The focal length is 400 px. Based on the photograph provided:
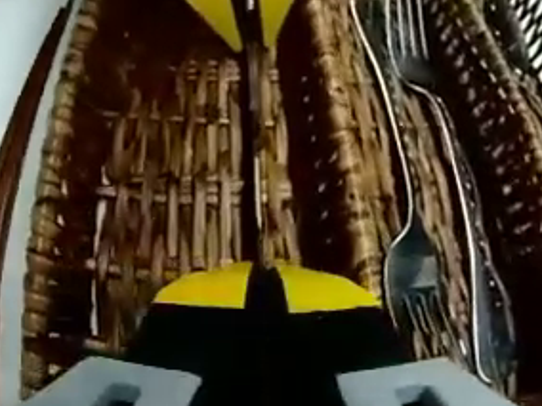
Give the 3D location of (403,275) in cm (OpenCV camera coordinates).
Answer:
(4.8, 2.9, 14.3)

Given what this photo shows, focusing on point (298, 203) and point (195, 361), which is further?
point (298, 203)

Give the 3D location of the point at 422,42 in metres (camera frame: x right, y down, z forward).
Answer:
(0.080, -0.079, 0.186)

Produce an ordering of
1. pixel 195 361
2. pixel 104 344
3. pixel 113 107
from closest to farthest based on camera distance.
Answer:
pixel 195 361
pixel 104 344
pixel 113 107

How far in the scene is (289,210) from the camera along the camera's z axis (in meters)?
0.144

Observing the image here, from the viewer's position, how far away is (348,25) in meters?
0.185

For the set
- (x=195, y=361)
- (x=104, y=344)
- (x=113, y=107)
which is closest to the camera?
(x=195, y=361)

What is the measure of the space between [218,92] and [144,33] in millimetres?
45

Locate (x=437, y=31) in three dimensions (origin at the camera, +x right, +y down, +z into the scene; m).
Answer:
(0.087, -0.084, 0.181)

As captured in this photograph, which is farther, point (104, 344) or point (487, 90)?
point (487, 90)

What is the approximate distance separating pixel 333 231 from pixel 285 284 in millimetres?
32

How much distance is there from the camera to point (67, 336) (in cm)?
10.6

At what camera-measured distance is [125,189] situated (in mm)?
137

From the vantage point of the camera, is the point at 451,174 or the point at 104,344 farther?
the point at 451,174

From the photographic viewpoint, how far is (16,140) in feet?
0.454

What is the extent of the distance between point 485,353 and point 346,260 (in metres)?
0.079

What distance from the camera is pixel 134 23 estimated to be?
15.9 centimetres

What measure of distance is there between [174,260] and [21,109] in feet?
0.300

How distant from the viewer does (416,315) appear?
13.9 cm

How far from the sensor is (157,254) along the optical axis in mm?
132

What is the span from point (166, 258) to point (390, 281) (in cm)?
7.8

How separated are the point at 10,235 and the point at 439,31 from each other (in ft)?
0.703

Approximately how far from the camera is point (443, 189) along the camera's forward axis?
16.0cm
